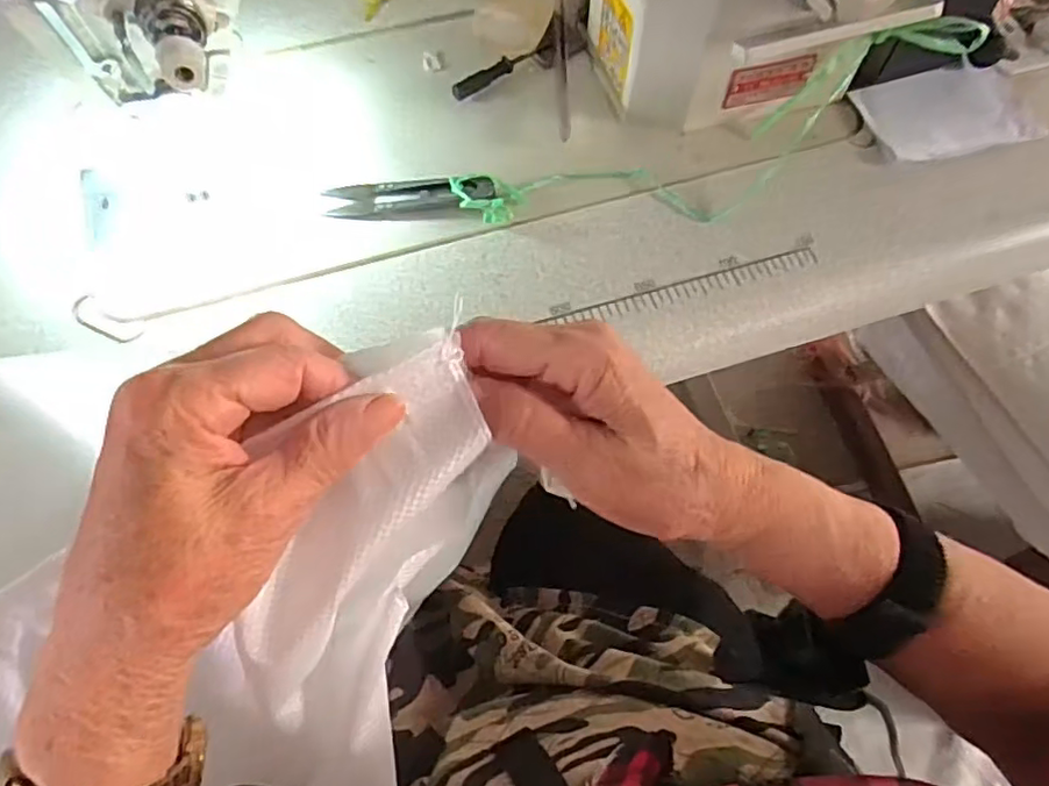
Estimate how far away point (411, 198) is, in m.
0.389
